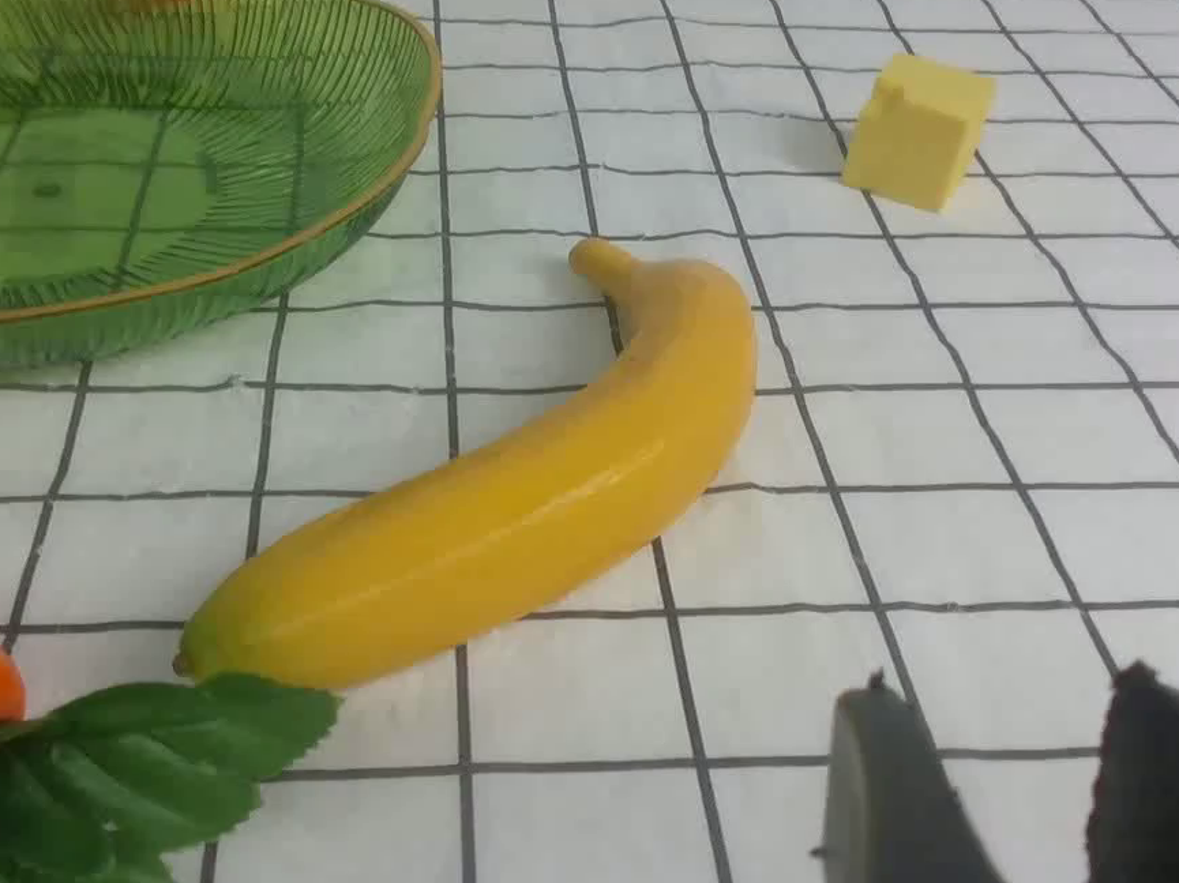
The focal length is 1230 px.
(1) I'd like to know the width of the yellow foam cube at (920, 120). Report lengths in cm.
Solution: 3.8
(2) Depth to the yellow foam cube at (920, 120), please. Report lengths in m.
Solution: 0.400
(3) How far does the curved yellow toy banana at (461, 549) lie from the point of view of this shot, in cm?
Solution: 25.1
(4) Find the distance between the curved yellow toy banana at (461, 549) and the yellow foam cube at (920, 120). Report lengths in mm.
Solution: 243
